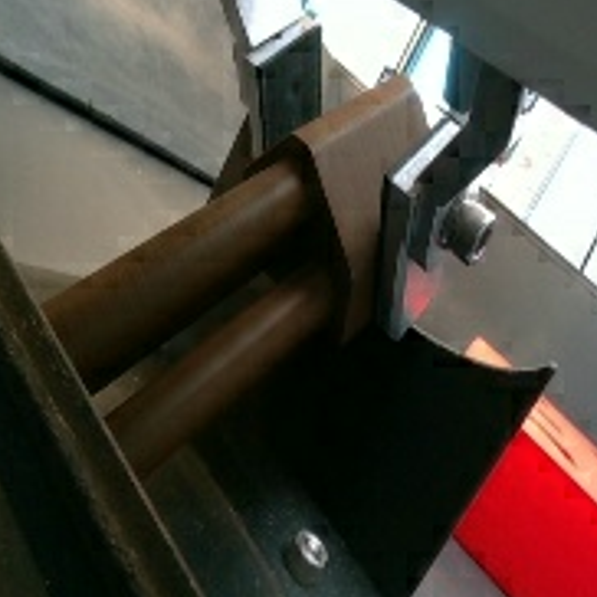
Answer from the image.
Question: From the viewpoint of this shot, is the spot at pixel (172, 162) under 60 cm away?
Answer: yes

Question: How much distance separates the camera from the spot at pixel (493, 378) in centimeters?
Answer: 13.2

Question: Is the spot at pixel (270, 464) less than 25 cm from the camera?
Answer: yes

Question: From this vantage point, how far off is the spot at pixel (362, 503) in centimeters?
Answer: 14.7

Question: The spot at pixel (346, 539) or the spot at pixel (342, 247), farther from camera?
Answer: spot at pixel (346, 539)

